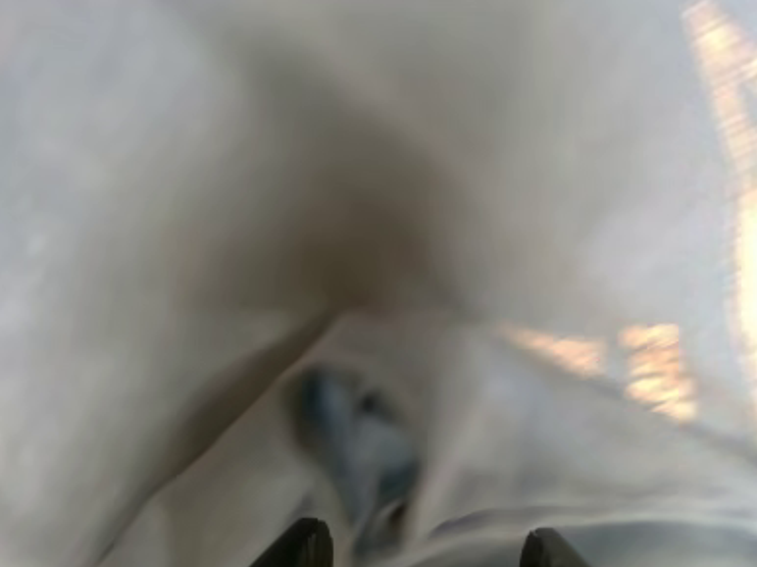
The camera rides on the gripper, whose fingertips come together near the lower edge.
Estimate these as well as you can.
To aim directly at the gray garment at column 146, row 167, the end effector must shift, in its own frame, up.
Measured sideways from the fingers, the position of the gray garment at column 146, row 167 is 59 mm left.
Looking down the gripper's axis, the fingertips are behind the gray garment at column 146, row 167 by 63 mm.
